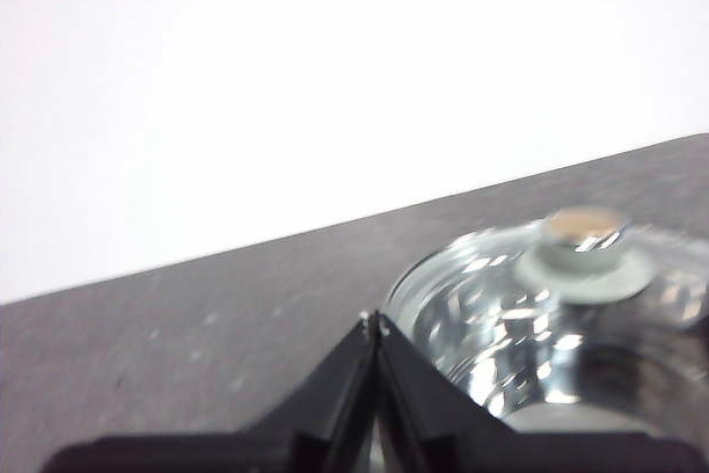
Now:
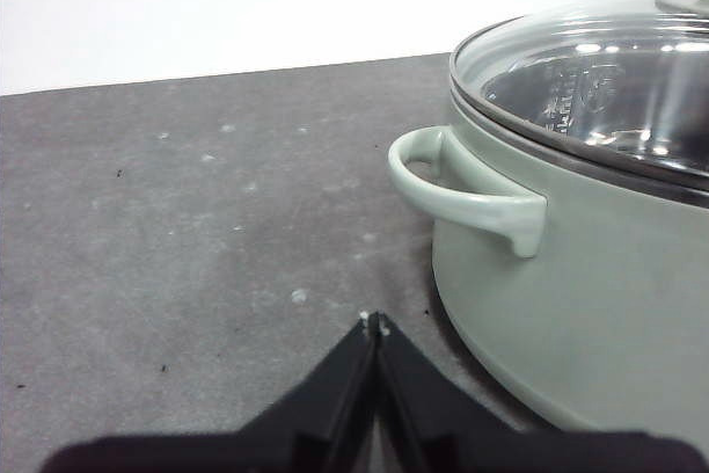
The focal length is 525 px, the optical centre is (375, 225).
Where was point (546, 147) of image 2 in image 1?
hidden
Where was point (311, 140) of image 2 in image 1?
[286, 324]
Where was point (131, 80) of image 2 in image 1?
[120, 274]
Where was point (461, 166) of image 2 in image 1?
hidden
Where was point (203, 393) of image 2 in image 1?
out of view
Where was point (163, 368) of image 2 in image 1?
out of view
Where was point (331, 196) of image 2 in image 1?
hidden
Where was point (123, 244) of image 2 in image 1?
hidden
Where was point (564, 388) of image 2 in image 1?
out of view
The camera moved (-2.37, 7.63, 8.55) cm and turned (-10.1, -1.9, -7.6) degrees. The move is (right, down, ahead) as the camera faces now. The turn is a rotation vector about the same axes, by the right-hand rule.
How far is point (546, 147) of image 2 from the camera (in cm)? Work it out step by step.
Match in image 1: hidden, so can't triangulate
Depth by eye ≈ 17.3 cm
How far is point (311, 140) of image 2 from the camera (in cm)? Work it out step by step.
Match in image 1: (286, 324)
Lens distortion: small
Without the rotation = (286, 324) rotated by (10.1, 1.9, 7.6) degrees = (299, 219)
Disparity in y = 219 - 140 = 79 px
Pixels from centre = 219 - 225 = -6 px
Depth = (focal length · move down - pixels from centre · move ahead) / disparity = (525 · 7.63 - (-6) · 8.55) / 79 = (4005.75 - (-51.3)) / 79 = 4057.05 / 79 = 51.4 cm
